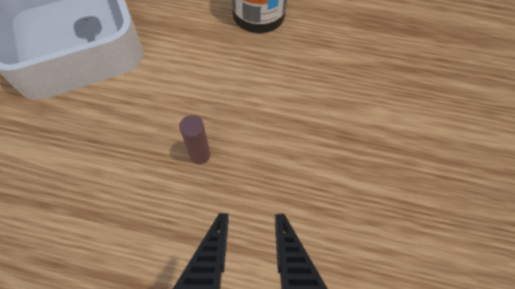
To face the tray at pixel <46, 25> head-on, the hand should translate 218 mm to the left and 0 mm up.
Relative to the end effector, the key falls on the left.
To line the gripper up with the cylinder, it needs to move 44 mm to the left.
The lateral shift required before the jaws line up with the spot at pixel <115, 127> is 127 mm to the left.
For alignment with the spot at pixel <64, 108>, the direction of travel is left.
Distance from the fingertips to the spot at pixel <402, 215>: 201 mm.
